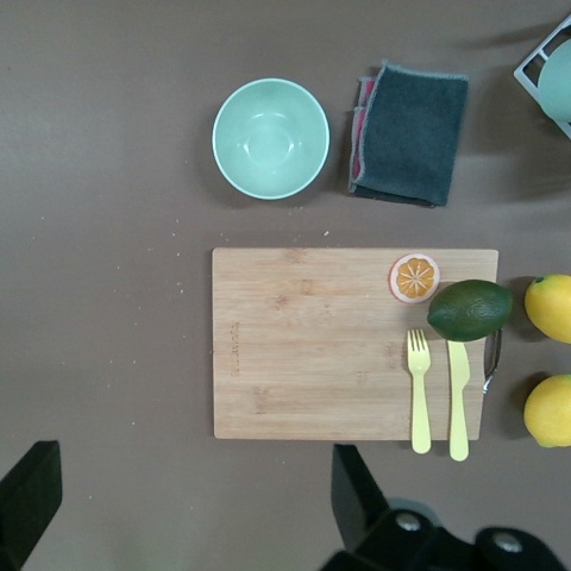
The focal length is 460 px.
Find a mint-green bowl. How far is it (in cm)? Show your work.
Position in the image: (271, 127)
Opposite edges: (228, 181), (312, 96)
Size in the image = √((312 - 228)² + (181 - 96)²) = 120 px
Physical size ≈ 12.1 cm
Depth = focal length × physical size / size in the image = 460 × 12.1 / 120 = 46.4 cm
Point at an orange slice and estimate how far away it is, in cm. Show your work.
Position in the image: (414, 274)
Opposite edges: (389, 278), (439, 278)
Size in the image = 439 - 389 = 50 px
Physical size ≈ 5.7 cm
Depth = focal length × physical size / size in the image = 460 × 5.7 / 50 = 52.4 cm
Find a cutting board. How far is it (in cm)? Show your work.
Position in the image: (312, 326)
Opposite edges: (355, 249), (355, 439)
Size in the image = 439 - 249 = 190 px
Physical size ≈ 23.6 cm
Depth = focal length × physical size / size in the image = 460 × 23.6 / 190 = 57.1 cm
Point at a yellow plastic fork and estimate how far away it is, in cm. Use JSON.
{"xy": [420, 359], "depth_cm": 53.6}
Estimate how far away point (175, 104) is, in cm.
52.0
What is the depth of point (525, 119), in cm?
51.0
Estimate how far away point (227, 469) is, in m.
0.60
